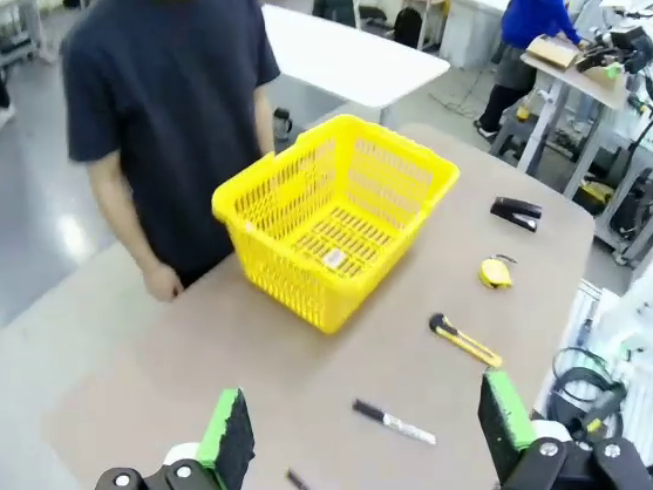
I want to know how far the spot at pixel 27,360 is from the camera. 142.2 centimetres
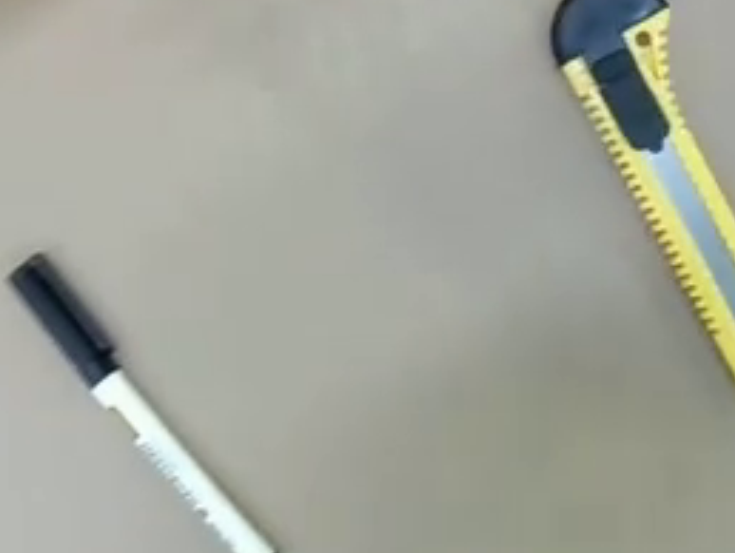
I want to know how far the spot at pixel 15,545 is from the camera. 38.9 centimetres
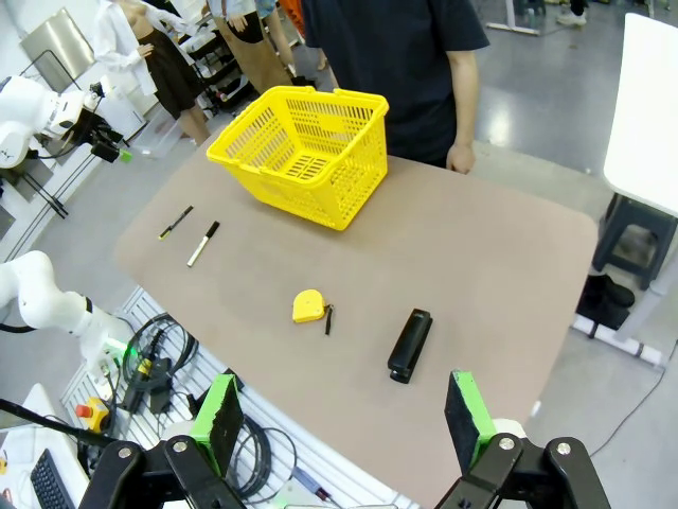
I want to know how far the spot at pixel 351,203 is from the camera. 76.1 centimetres
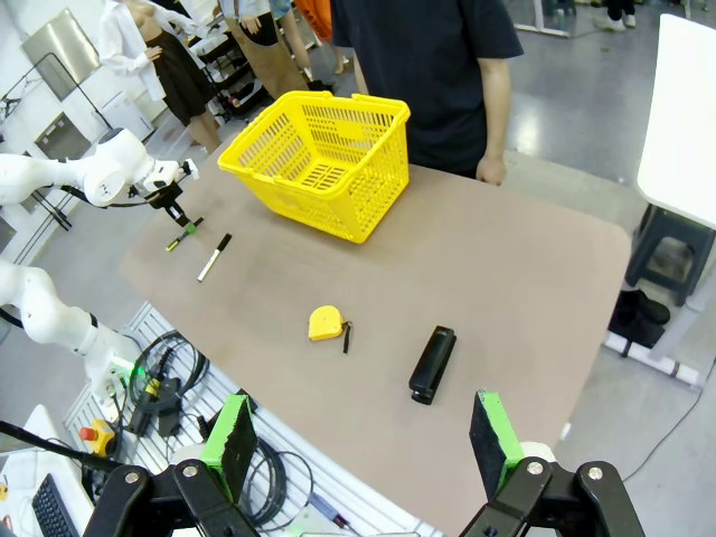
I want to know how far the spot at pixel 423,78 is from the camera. 83.8 centimetres
